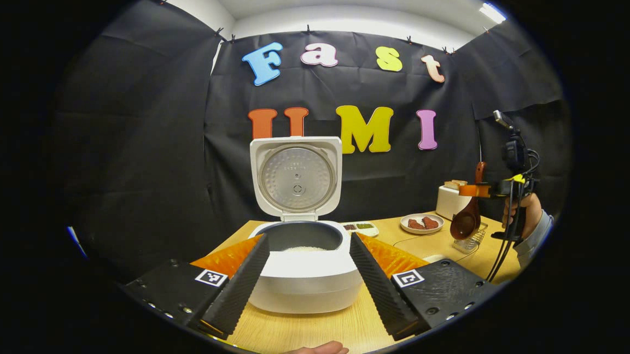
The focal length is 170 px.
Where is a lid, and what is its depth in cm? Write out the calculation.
Pixel: (297, 161)
Opposite edges: (252, 178), (340, 178)
Apparent span = 340 - 252 = 88 px
Real span: about 21.6 cm
Depth = focal length * real span / apparent span = 170 * 21.6 / 88 = 41.7 cm
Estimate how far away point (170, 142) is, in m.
0.571
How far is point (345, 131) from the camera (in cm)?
86.4
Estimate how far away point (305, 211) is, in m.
0.441
